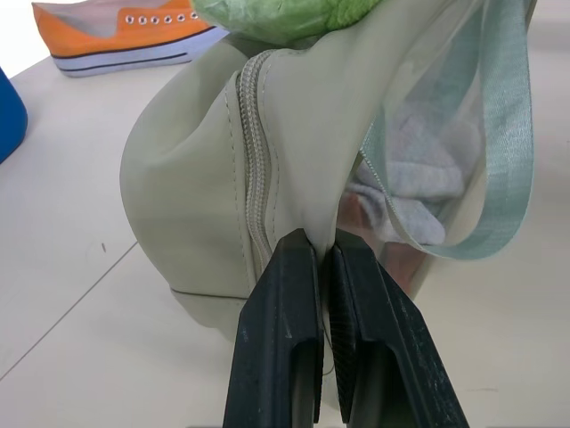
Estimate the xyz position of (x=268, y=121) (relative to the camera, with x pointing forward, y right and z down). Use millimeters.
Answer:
(97, -5, -26)

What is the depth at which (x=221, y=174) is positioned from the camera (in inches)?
4.22

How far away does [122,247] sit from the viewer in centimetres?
26.3

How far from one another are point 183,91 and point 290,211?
0.059 meters

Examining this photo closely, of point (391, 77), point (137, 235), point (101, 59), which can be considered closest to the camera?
point (391, 77)

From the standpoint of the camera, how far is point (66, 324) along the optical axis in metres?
0.227

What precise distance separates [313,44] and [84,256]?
0.236m

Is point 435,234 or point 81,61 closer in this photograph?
point 435,234

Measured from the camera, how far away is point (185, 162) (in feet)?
0.348

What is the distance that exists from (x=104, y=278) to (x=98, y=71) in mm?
318

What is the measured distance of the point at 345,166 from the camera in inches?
3.42

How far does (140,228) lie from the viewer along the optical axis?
4.84 inches

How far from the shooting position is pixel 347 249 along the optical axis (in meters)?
0.081

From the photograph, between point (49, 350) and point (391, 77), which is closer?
point (391, 77)

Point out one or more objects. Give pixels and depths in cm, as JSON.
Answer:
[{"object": "zipper teeth", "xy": [256, 170], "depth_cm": 10.4}]

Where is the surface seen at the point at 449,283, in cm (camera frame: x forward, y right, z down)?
(20.3, 9.4, 3.9)

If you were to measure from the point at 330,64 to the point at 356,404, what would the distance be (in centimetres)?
8.3

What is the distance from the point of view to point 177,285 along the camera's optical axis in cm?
14.3
